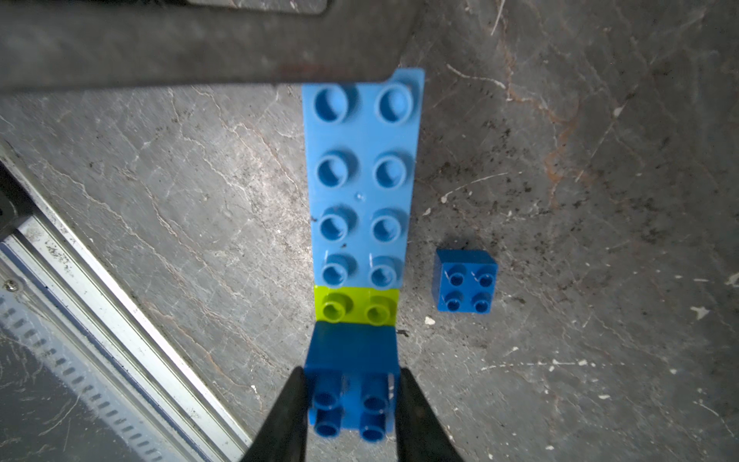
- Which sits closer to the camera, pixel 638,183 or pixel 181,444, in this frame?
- pixel 638,183
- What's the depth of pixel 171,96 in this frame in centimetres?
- 15.4 centimetres
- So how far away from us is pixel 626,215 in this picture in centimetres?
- 15.1 centimetres
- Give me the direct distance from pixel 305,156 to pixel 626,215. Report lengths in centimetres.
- 19.2 centimetres
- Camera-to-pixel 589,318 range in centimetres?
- 17.4 centimetres
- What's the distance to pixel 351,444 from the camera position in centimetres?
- 23.8 centimetres
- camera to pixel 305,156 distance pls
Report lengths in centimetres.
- 15.8 centimetres
